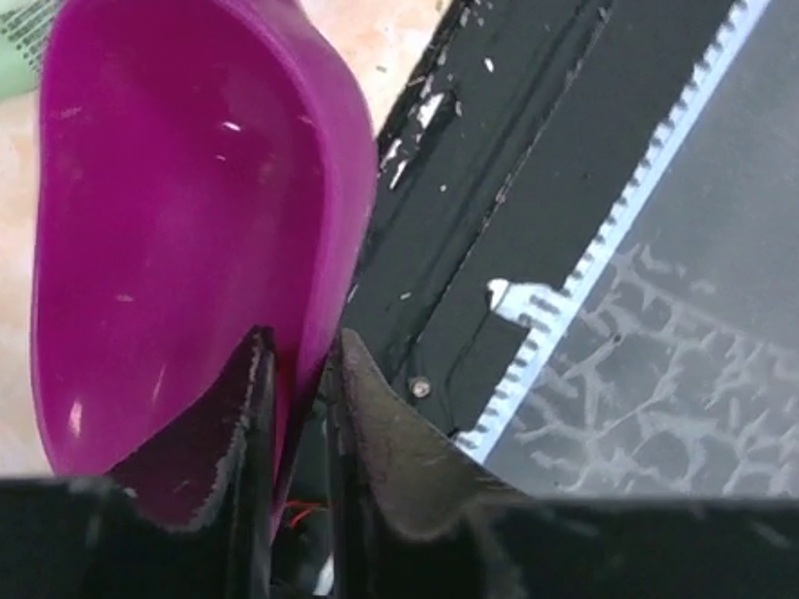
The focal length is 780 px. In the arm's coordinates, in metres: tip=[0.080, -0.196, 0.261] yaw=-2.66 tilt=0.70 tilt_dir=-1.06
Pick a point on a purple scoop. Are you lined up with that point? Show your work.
Purple scoop: pixel (208, 147)
Spot straight below the gripper: (316, 200)
Gap right in the image ≈ -0.019 m
Gap up in the image ≈ 0.038 m
Image right, in the arm's axes = (cos(yaw), sin(yaw)) = (cos(-2.66), sin(-2.66)) = (-0.886, -0.463)
Image up, in the arm's axes = (-sin(yaw), cos(yaw)) = (0.463, -0.886)
Move = gap right × image right + gap up × image up = -0.019 × (-0.886, -0.463) + 0.038 × (0.463, -0.886) = (0.034, -0.025) m
Goal = tip + move = (0.080, -0.196) + (0.034, -0.025) = (0.114, -0.221) m
Distance to move = √(0.034² + (-0.025)²) = 0.042 m
Lined up (within 0.02 m)? 0.042 ≥ 0.02, so no
